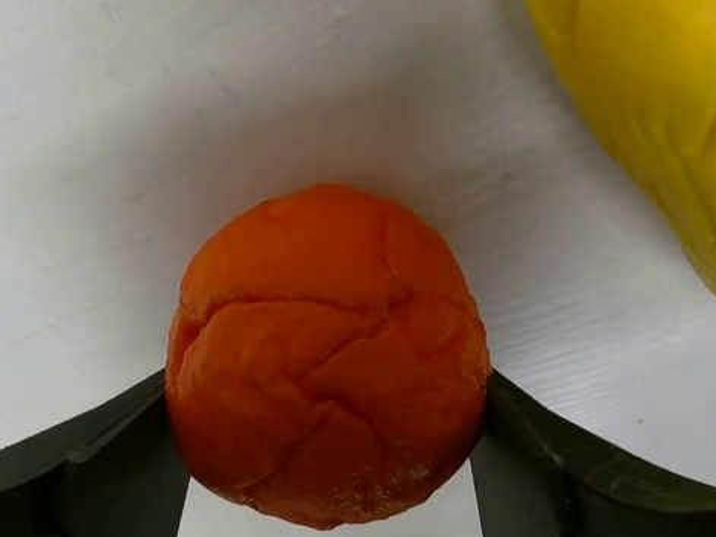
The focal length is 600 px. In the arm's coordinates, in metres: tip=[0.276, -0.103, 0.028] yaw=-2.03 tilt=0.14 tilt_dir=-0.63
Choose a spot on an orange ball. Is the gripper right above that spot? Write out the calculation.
Orange ball: at (327, 353)
Going straight down, the gripper lands at: (331, 375)
Gap right in the image ~ 0.001 m
Gap up in the image ~ 0.037 m
Image right, in the arm's axes = (cos(yaw), sin(yaw)) = (cos(-2.03), sin(-2.03)) = (-0.443, -0.896)
Image up, in the arm's axes = (-sin(yaw), cos(yaw)) = (0.896, -0.443)
Move = gap right * image right + gap up * image up = 0.001 * (-0.443, -0.896) + 0.037 * (0.896, -0.443) = (0.033, -0.017) m
Goal = tip + move = (0.276, -0.103) + (0.033, -0.017) = (0.309, -0.120) m
Distance to move = sqrt(0.033**2 + (-0.017)**2) = 0.037 m
Lined up (within 0.02 m)? 0.037 >= 0.02, so no
